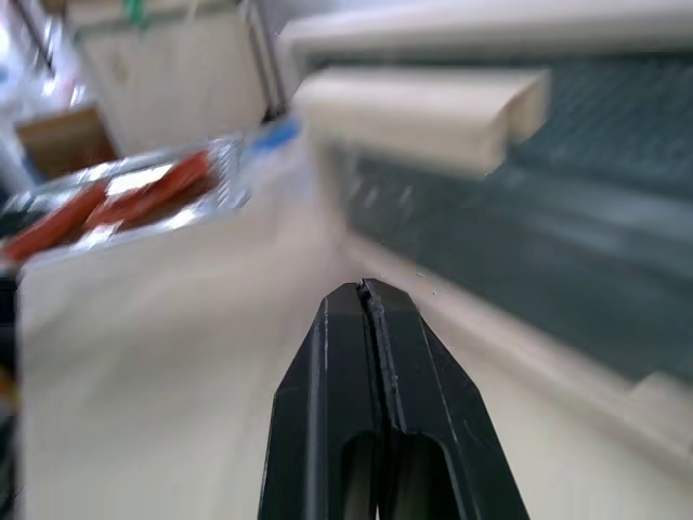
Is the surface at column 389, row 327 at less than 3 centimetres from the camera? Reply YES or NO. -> NO
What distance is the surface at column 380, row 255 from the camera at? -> 35.0 centimetres
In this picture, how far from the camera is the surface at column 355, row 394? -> 6.1 centimetres
